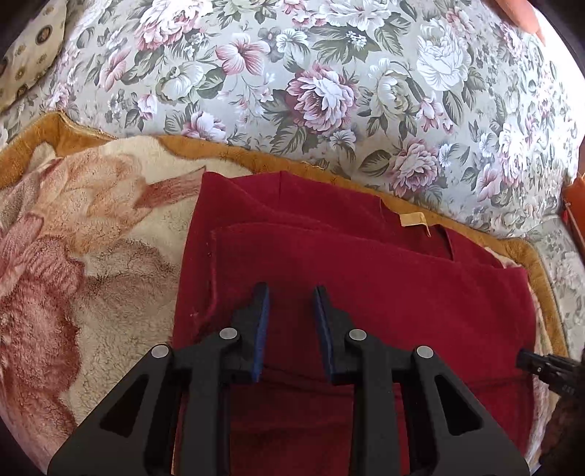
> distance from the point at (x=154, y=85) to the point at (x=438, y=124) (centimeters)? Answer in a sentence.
distance from the point at (x=154, y=85) to the point at (x=438, y=124) is roughly 37.3 cm
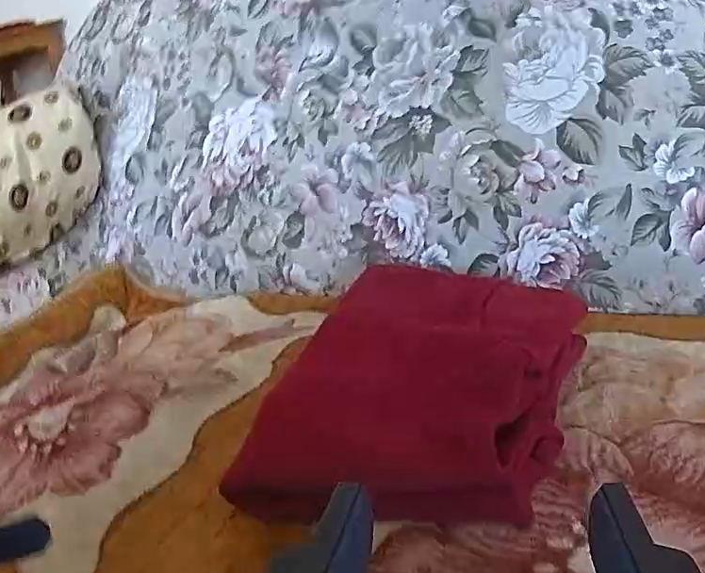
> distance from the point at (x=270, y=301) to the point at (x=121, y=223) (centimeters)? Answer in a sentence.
distance from the point at (x=270, y=301) to the point at (x=121, y=223) is roughly 31.6 cm
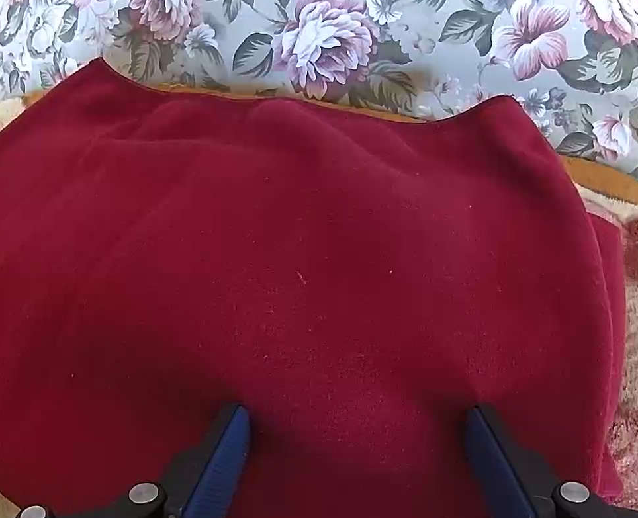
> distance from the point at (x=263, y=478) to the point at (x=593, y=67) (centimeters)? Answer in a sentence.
distance from the point at (x=263, y=478) to the point at (x=593, y=67) is roughly 33.3 cm
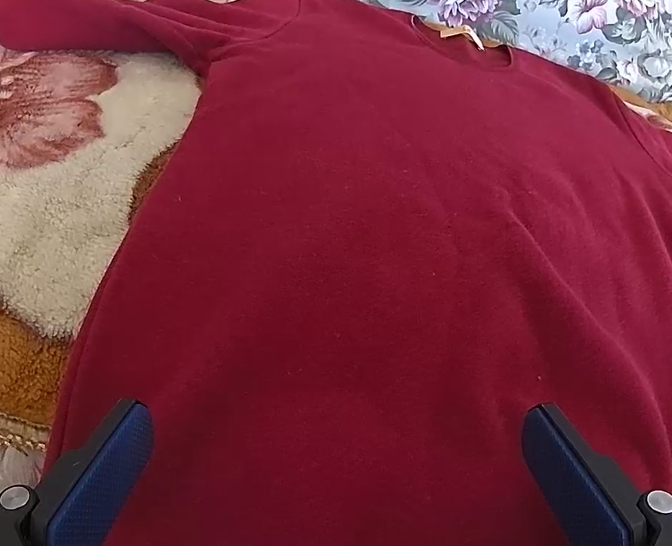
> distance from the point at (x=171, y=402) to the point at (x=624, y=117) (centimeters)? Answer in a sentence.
distance from the point at (x=171, y=402) to the point at (x=624, y=117) is roughly 41.6 cm
